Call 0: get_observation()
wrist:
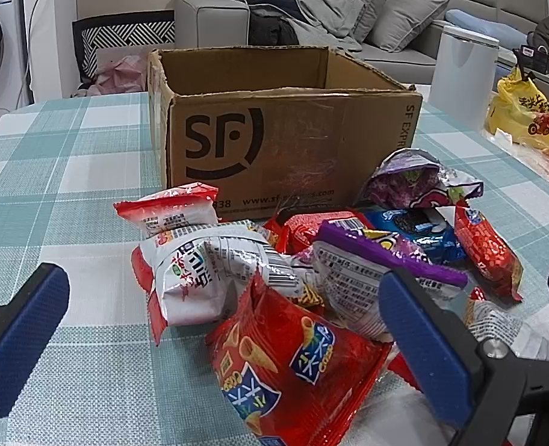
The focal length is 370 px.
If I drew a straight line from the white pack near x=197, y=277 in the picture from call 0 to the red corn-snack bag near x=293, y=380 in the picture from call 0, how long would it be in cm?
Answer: Approx. 8.7cm
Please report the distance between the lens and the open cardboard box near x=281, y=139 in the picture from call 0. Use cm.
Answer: Approx. 29.6cm
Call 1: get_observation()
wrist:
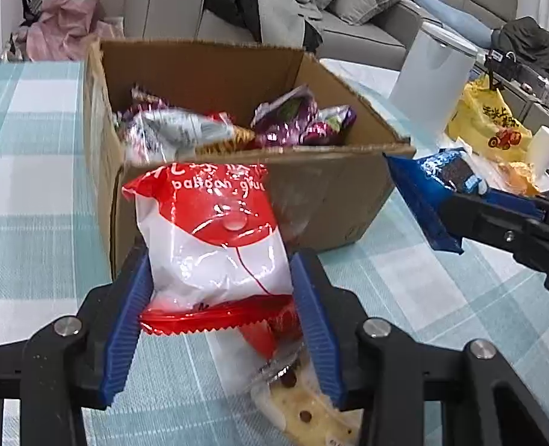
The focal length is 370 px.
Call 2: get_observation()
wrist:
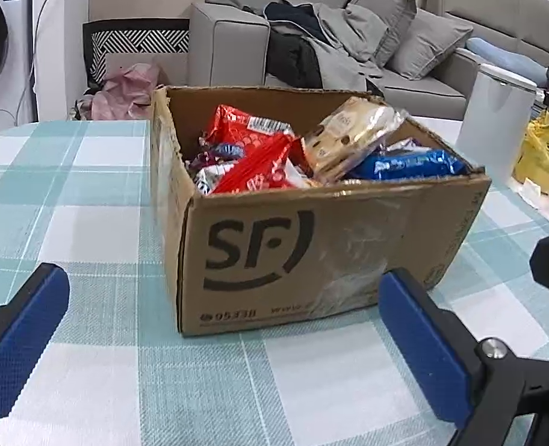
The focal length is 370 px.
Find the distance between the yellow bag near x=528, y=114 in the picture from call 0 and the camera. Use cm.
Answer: Approx. 85.6cm
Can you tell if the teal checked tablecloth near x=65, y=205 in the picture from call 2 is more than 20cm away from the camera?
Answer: Yep
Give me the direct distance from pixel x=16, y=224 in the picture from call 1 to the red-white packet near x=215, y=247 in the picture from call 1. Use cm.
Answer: Approx. 24.1cm
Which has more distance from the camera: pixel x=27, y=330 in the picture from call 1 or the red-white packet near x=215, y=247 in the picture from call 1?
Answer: Pixel x=27, y=330 in the picture from call 1
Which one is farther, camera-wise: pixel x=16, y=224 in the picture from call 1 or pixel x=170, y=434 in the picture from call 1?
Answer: Pixel x=16, y=224 in the picture from call 1
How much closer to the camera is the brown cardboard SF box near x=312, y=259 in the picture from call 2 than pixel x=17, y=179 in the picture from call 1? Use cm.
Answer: 5.9cm
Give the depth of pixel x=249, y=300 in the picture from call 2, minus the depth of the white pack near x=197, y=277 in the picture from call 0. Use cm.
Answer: 3.2cm
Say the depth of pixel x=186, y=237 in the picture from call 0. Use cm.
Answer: Approx. 21.9cm
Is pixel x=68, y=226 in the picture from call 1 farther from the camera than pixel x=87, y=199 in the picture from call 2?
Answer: Nope
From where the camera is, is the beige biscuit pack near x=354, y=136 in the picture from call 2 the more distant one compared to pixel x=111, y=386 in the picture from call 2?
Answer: Yep
